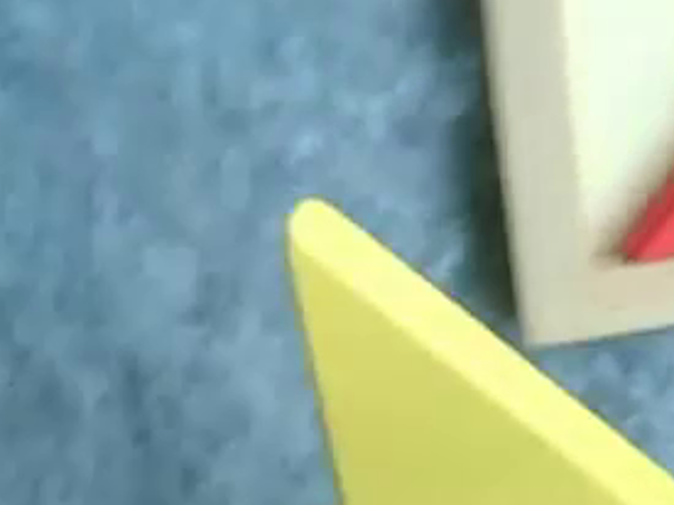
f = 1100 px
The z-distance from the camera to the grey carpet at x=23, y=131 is 6.0in.
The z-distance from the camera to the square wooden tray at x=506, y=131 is 5.5in.
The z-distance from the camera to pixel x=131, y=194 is 6.0in.
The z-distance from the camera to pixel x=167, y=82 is 5.9in.
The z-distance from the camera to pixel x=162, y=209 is 6.0in.
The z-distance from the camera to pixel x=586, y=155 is 5.6in.
